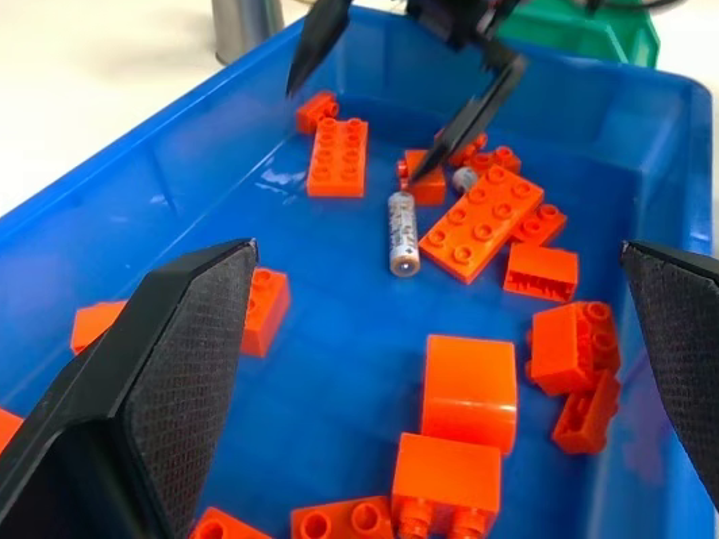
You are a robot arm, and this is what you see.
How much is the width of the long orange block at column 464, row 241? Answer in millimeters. 31 millimeters
